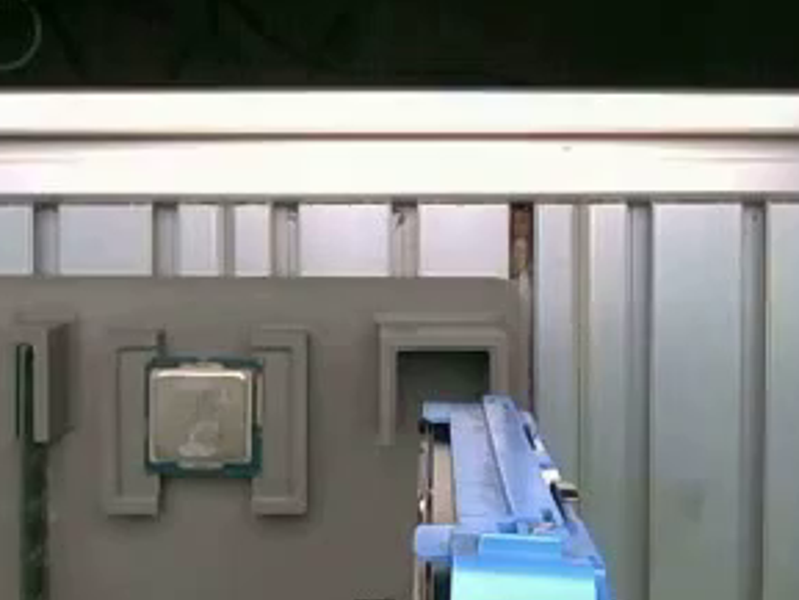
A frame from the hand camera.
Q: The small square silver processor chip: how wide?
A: Best guess: 0.034 m.
